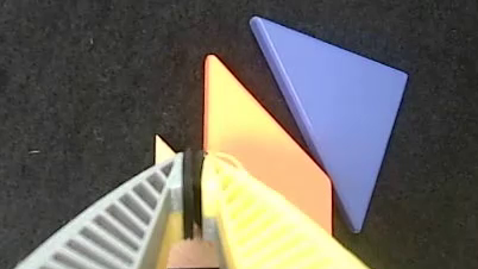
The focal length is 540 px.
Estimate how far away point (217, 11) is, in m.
0.16
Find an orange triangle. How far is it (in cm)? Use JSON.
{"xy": [258, 155], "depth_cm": 14.7}
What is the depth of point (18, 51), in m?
0.15
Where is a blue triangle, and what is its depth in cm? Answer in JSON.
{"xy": [337, 109], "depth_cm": 15.1}
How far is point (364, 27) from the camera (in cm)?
16.4
